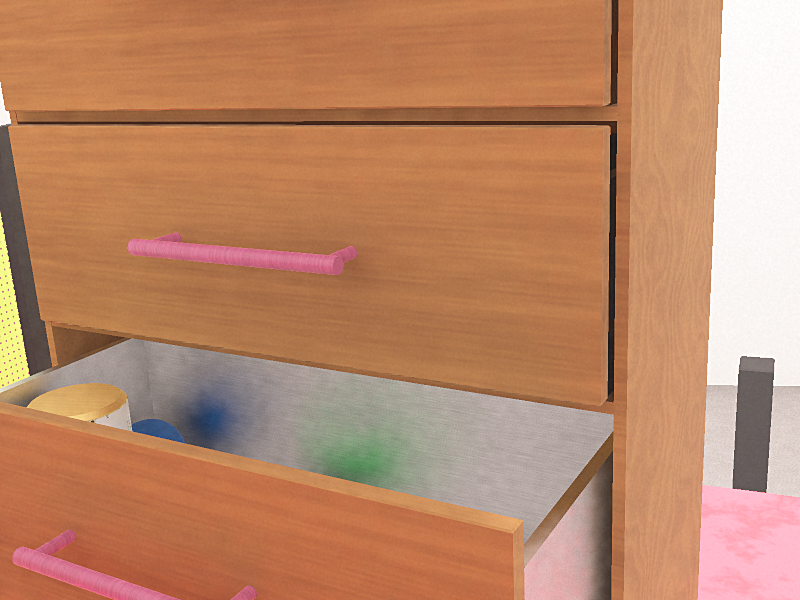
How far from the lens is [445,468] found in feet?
2.223

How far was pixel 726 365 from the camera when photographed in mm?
3506

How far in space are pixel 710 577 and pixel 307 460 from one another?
43.6 centimetres

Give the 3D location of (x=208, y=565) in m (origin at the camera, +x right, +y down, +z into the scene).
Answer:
(-0.106, 0.147, 0.510)

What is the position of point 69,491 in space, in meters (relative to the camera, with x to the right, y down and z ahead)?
(-0.199, 0.116, 0.556)

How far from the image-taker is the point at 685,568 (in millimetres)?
692

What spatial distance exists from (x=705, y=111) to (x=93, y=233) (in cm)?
43.1

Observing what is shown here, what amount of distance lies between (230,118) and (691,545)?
46.4cm

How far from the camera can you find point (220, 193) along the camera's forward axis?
0.592m

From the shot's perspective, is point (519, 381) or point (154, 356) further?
point (154, 356)

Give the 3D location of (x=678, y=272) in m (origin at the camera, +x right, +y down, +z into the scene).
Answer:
(0.176, -0.017, 0.581)

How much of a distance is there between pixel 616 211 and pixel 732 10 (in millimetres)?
3014

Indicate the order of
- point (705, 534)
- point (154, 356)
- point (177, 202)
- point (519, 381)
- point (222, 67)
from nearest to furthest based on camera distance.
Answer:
point (519, 381)
point (222, 67)
point (177, 202)
point (154, 356)
point (705, 534)

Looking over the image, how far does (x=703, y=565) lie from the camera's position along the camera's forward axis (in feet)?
3.035

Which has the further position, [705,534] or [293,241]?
[705,534]

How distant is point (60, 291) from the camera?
2.289ft

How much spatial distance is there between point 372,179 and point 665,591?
0.353m

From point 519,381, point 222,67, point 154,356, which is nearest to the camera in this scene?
point 519,381

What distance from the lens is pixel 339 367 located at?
598mm

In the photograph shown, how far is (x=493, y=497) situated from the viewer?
0.663 meters

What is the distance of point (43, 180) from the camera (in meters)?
0.673

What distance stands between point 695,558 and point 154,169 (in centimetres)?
50.3
